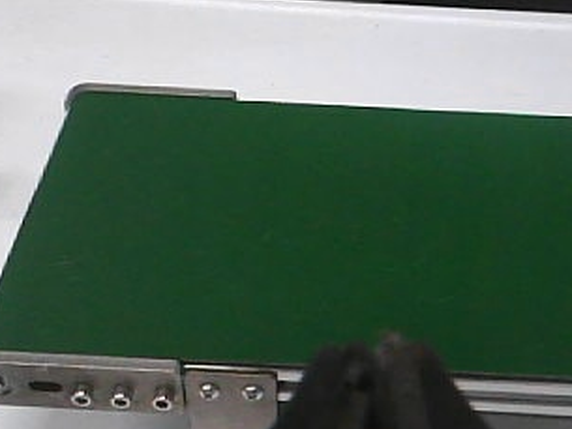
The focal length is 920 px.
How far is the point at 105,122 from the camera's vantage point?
0.424 m

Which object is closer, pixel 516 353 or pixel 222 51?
pixel 516 353

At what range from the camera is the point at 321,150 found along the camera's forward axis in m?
0.411

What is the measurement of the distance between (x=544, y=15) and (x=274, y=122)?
0.270m

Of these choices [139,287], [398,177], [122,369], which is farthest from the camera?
[398,177]

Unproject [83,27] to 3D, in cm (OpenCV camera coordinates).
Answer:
(-12.8, -11.9, 59.7)

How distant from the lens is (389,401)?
10.1 cm

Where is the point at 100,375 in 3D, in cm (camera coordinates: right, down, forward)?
(-6.5, 5.7, 33.3)

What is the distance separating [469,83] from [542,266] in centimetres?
22.1

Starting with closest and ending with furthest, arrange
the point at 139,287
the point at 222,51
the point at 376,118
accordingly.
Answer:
the point at 139,287
the point at 376,118
the point at 222,51

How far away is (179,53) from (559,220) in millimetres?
288

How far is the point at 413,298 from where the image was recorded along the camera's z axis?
0.350m

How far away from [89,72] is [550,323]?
33.6 cm

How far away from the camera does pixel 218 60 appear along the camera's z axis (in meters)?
0.572

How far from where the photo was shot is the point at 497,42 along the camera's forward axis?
585mm

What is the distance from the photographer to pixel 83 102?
0.434m

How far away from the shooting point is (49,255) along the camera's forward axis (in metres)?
0.369

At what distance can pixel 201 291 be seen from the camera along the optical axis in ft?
1.166

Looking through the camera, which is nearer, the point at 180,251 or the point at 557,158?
the point at 180,251

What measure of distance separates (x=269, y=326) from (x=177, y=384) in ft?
0.126

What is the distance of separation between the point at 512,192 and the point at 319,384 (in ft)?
0.997

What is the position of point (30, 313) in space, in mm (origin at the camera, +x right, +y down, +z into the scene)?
(-93, 36, 350)

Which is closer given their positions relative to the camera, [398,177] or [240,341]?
[240,341]
